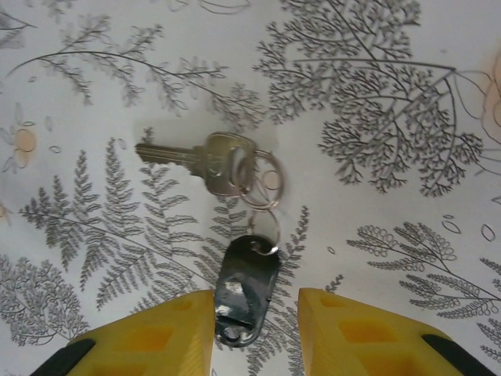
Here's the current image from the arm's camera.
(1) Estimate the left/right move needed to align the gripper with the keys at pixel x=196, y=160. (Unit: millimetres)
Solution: 24 millimetres to the left
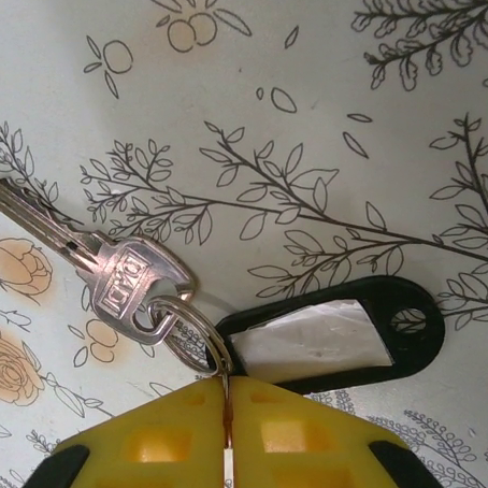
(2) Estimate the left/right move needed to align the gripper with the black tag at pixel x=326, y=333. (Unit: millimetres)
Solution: 20 millimetres to the right
